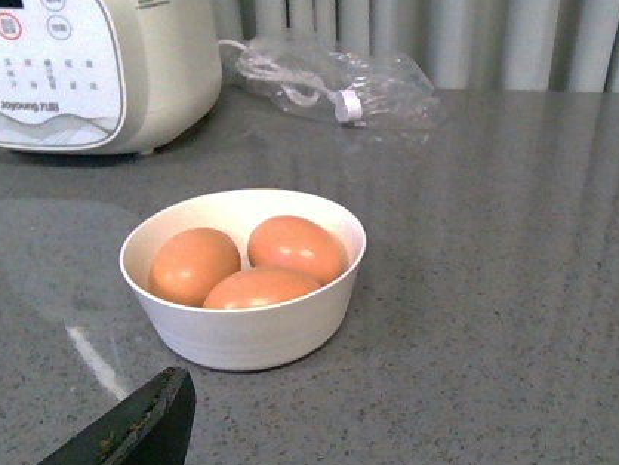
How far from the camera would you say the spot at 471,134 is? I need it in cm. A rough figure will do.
That's 57 cm.
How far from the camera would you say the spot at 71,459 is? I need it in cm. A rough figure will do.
That's 8 cm.
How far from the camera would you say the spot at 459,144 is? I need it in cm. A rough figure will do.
That's 55 cm.
